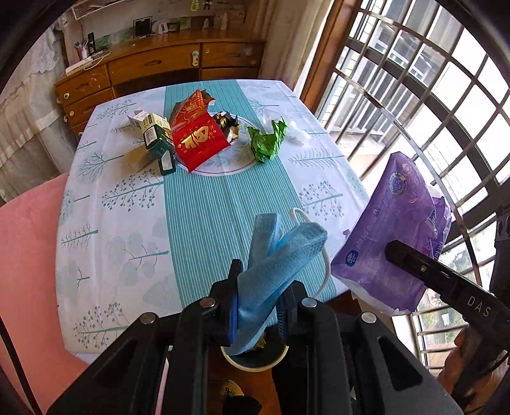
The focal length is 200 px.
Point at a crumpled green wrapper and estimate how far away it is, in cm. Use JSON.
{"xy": [266, 140], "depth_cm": 35.2}
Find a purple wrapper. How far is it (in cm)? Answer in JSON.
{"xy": [392, 230], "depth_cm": 13.1}
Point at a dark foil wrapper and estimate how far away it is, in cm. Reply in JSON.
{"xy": [228, 123], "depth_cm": 34.7}
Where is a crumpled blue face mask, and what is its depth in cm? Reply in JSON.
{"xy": [280, 255], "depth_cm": 9.3}
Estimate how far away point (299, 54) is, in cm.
60.2
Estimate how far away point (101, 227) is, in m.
0.26
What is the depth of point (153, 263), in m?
0.25
